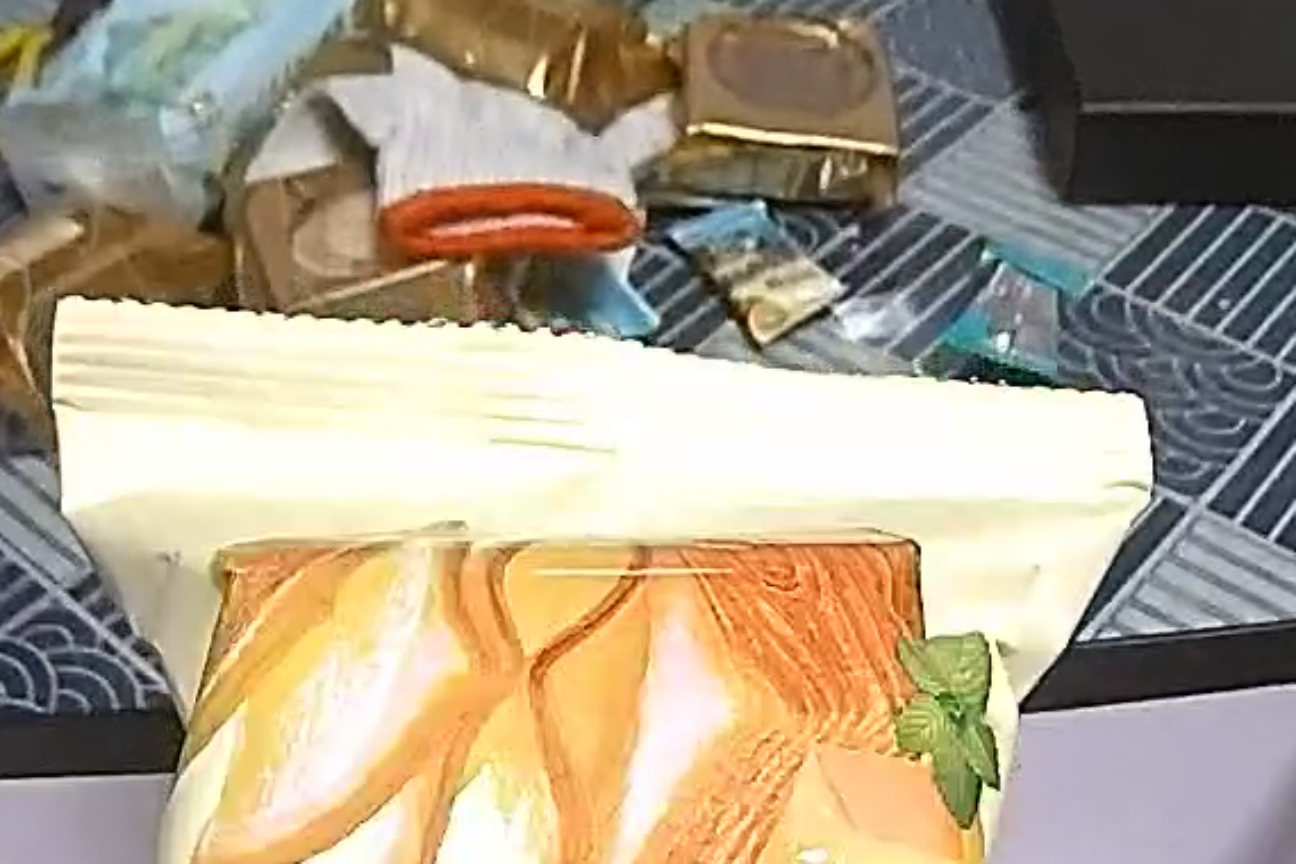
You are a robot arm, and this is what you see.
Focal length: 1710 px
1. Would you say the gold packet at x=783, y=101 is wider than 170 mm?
no
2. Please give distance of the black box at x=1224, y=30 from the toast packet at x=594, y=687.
about 538 mm
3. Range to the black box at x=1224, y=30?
about 556 mm
